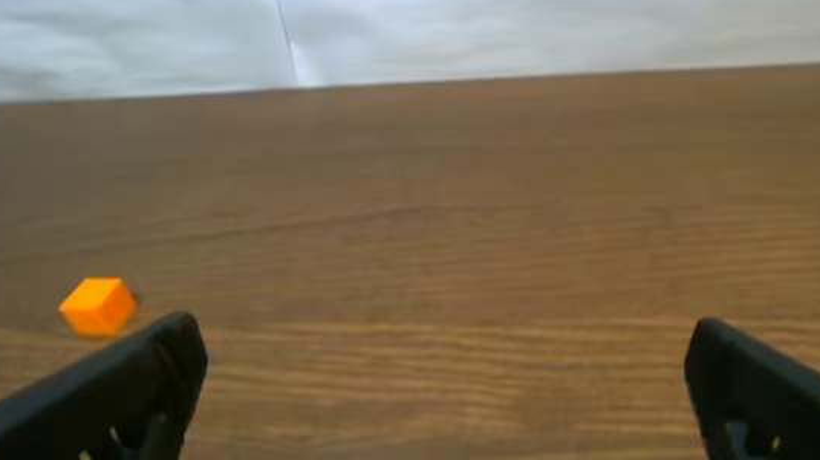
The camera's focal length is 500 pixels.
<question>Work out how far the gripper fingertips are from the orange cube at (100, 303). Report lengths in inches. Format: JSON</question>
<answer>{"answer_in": 12.6}</answer>
